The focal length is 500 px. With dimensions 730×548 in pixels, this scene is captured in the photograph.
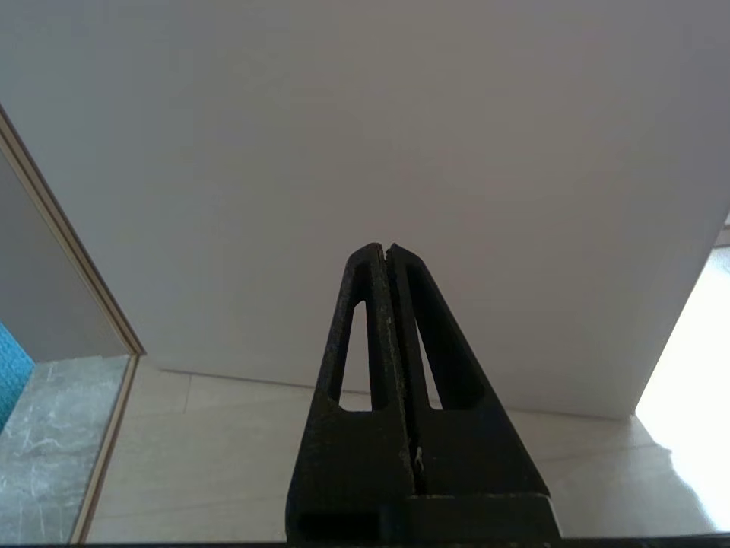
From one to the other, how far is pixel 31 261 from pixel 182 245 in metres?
0.32

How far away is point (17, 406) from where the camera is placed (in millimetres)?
963

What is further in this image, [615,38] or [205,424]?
[205,424]

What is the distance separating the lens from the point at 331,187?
0.66m

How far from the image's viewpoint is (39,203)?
0.78m

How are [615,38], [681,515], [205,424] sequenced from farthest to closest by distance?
[205,424] > [681,515] > [615,38]

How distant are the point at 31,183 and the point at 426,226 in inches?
24.32

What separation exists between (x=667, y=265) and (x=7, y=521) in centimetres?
108.8

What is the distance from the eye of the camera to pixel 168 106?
0.62 m

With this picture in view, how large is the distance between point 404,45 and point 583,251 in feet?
1.14

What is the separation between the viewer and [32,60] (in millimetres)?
612

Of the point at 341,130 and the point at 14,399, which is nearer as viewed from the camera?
the point at 341,130

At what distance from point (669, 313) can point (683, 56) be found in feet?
1.17

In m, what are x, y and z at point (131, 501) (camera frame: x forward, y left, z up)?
(0.819, 0.399, -0.389)

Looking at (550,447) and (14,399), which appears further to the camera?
(14,399)

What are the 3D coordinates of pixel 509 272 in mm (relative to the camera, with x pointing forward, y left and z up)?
(701, -198, 0)

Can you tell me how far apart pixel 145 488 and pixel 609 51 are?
92.1 cm

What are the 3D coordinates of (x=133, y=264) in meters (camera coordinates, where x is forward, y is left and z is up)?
(0.827, 0.396, 0.015)

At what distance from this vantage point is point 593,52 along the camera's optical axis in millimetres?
502

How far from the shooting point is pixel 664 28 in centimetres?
48.0

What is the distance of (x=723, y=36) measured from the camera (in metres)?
0.48

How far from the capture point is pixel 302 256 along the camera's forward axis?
2.449ft

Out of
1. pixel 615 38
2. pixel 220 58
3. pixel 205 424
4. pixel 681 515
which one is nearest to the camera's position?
pixel 615 38
